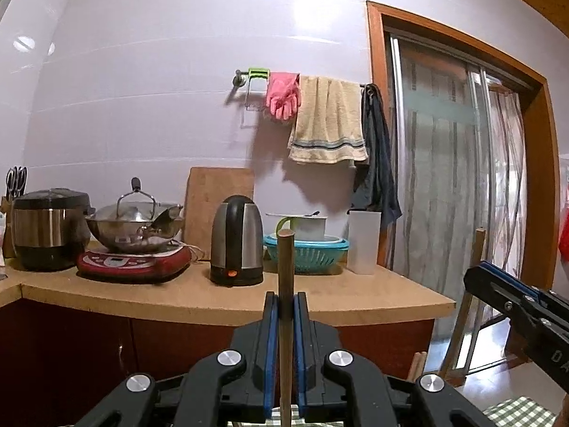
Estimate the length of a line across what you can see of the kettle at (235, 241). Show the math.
Physical span ≈ 14.1 cm
Edges: (210, 241), (262, 241)
Span in pixels = 262 - 210 = 52 px
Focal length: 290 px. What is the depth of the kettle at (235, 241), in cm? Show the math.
Distance = focal length · physical span / span in pixels = 290 · 14.1 / 52 = 78.6 cm
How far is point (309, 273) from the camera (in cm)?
94.3
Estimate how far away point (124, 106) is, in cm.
105.2
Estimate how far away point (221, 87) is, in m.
1.100
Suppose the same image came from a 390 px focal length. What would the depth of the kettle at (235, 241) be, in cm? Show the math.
Distance = focal length · physical span / span in pixels = 390 · 14.1 / 52 = 105.8 cm
